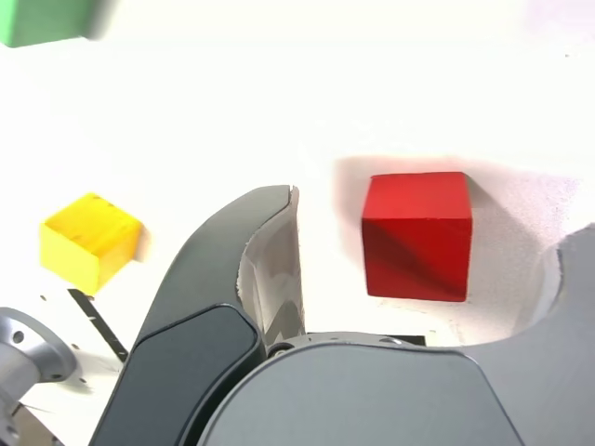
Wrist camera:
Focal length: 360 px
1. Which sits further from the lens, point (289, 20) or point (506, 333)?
Point (506, 333)
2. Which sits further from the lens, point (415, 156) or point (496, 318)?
Point (496, 318)
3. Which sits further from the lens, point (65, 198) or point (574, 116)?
Point (65, 198)
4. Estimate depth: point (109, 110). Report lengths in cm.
~19.6 centimetres
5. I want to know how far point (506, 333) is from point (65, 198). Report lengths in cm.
~28.9 centimetres
